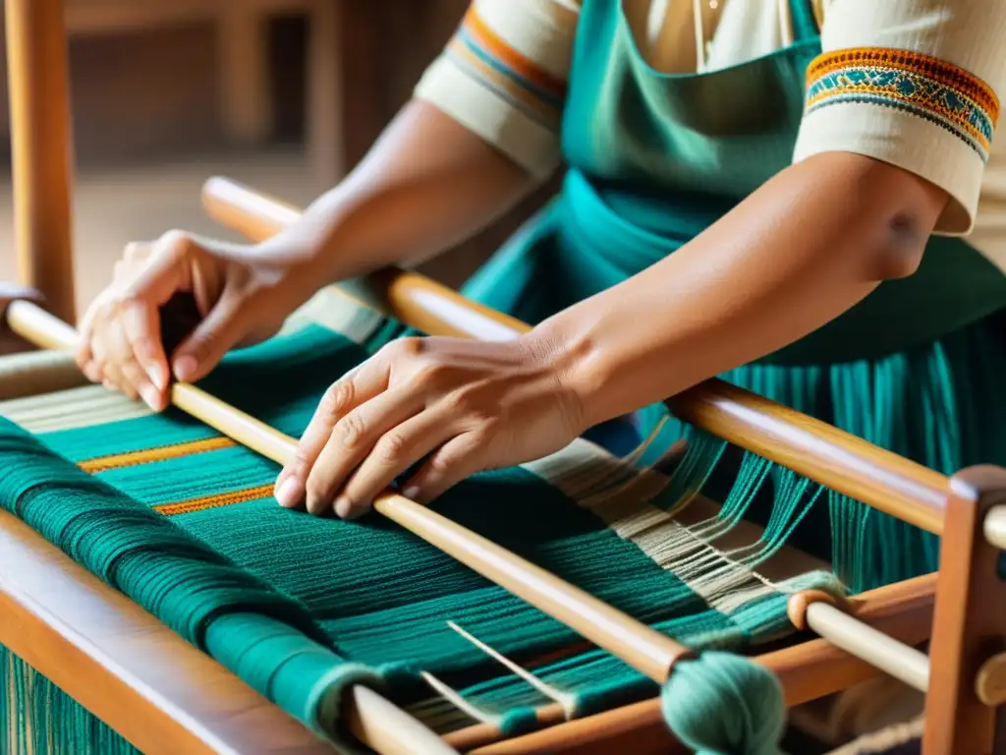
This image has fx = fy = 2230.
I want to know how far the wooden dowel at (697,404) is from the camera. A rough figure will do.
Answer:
Approximately 1.5 m.
